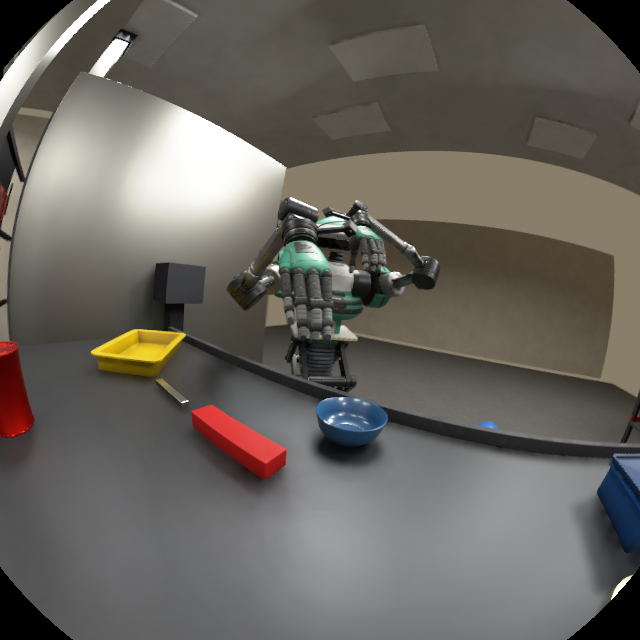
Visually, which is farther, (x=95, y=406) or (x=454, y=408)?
(x=454, y=408)

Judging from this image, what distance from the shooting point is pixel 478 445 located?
1.165 ft

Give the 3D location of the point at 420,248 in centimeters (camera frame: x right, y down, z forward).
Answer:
(278.5, -198.1, 616.8)

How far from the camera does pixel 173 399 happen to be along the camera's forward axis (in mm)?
403

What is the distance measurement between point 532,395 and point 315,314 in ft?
14.036

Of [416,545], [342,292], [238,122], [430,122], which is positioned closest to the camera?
[416,545]

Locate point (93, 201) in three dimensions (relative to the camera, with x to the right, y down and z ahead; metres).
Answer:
(-1.225, -0.641, 0.796)

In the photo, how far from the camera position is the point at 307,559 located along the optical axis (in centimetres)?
15.1

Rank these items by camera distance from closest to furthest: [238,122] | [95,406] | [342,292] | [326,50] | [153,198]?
[95,406] → [342,292] → [153,198] → [326,50] → [238,122]

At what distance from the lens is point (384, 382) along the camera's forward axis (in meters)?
3.145

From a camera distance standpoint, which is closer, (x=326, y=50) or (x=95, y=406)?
(x=95, y=406)

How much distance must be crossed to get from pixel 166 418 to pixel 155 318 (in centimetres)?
124.7

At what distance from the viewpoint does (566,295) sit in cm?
404.9

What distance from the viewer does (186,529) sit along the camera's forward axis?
0.509 ft

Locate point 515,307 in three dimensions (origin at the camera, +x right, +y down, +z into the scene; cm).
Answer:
(507.5, -32.4, 490.3)

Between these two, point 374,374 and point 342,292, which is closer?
point 342,292

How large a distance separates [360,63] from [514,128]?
78.38 inches

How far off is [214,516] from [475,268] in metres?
6.905

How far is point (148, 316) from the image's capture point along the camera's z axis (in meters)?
1.262

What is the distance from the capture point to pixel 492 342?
5.269 metres

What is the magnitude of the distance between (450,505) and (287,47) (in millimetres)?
3060

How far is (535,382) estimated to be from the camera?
3.317m

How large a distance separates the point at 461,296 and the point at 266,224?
5579mm
